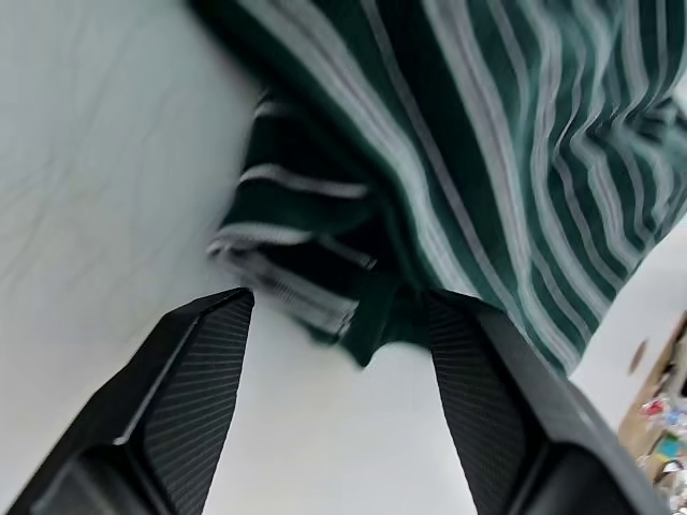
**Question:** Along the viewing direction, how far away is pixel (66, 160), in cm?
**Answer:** In camera coordinates, pixel (66, 160) has a depth of 8.0 cm.

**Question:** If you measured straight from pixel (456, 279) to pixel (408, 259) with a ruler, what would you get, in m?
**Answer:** The straight-line distance between pixel (456, 279) and pixel (408, 259) is 0.026 m.

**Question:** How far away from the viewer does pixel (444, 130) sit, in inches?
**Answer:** From the viewpoint of this photo, pixel (444, 130) is 4.1 in away.

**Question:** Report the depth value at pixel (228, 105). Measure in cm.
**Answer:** The camera is separated from pixel (228, 105) by 9.2 cm.

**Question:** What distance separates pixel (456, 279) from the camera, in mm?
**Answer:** Along the camera's viewing axis, pixel (456, 279) is 127 mm out.

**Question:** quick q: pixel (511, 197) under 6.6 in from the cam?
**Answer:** Yes.

